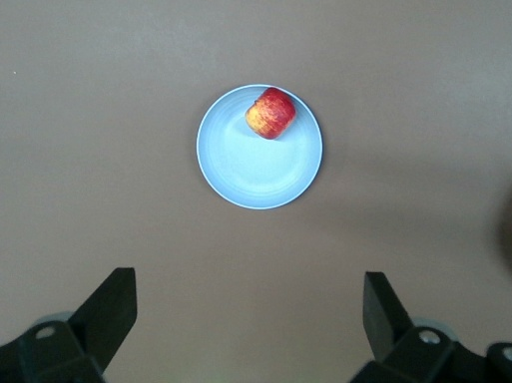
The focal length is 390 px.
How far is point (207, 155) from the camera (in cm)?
62.6
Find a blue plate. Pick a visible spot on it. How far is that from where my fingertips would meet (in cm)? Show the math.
Where the fingertips would meet: at (250, 294), depth ≈ 16.4 cm
Blue plate: at (252, 174), depth ≈ 63.6 cm
Ahead = object depth − fingertip depth = 63.6 − 16.4 = 47.2 cm
Right of the fingertips ≈ -2.7 cm
Down from the fingertips ≈ -1.9 cm
Distance = √(ahead² + right² + down²) = √(47.2² + (-2.7)² + (-1.9)²) = 47.3 cm
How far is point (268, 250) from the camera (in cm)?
66.0
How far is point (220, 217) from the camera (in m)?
0.657
